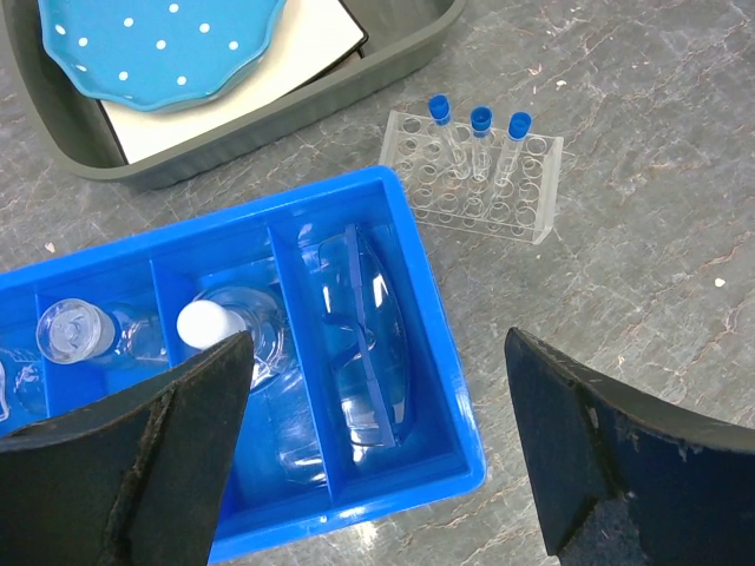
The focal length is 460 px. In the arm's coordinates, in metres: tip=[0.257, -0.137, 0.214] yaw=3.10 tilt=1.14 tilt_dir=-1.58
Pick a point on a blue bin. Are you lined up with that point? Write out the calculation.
Blue bin: pixel (261, 242)
Where the gripper would land if lowered straight down: (399, 379)
Offset right in the picture ≈ -0.096 m
Offset up in the picture ≈ 0.094 m
Picture right, in the arm's axes = (cos(yaw), sin(yaw)) = (cos(3.10), sin(3.10)) = (-0.999, 0.042)
Picture up, in the arm's axes = (-sin(yaw), cos(yaw)) = (-0.042, -0.999)
Move = offset right * picture right + offset up * picture up = -0.096 * (-0.999, 0.042) + 0.094 * (-0.042, -0.999) = (0.092, -0.098) m
Target = tip + move = (0.257, -0.137) + (0.092, -0.098) = (0.349, -0.235) m
Distance to move = sqrt(0.092^2 + (-0.098)^2) = 0.134 m
Lined up (within 0.02 m)? 0.134 >= 0.02, so no
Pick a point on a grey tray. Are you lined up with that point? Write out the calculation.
Grey tray: pixel (87, 153)
Where the gripper would land if lowered straight down: (399, 379)
Offset right in the picture ≈ -0.242 m
Offset up in the picture ≈ 0.173 m
Picture right, in the arm's axes = (cos(yaw), sin(yaw)) = (cos(3.10), sin(3.10)) = (-0.999, 0.042)
Picture up, in the arm's axes = (-sin(yaw), cos(yaw)) = (-0.042, -0.999)
Move = offset right * picture right + offset up * picture up = -0.242 * (-0.999, 0.042) + 0.173 * (-0.042, -0.999) = (0.234, -0.183) m
Target = tip + move = (0.257, -0.137) + (0.234, -0.183) = (0.491, -0.320) m
Distance to move = sqrt(0.234^2 + (-0.183)^2) = 0.297 m
Lined up (within 0.02 m)? 0.297 >= 0.02, so no
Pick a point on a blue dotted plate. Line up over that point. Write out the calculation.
Blue dotted plate: pixel (137, 53)
Where the gripper would land if lowered straight down: (399, 379)
Offset right in the picture ≈ -0.202 m
Offset up in the picture ≈ 0.250 m
Picture right, in the arm's axes = (cos(yaw), sin(yaw)) = (cos(3.10), sin(3.10)) = (-0.999, 0.042)
Picture up, in the arm's axes = (-sin(yaw), cos(yaw)) = (-0.042, -0.999)
Move = offset right * picture right + offset up * picture up = -0.202 * (-0.999, 0.042) + 0.250 * (-0.042, -0.999) = (0.191, -0.258) m
Target = tip + move = (0.257, -0.137) + (0.191, -0.258) = (0.448, -0.395) m
Distance to move = sqrt(0.191^2 + (-0.258)^2) = 0.321 m
Lined up already (within 0.02 m)? 0.321 >= 0.02, so no
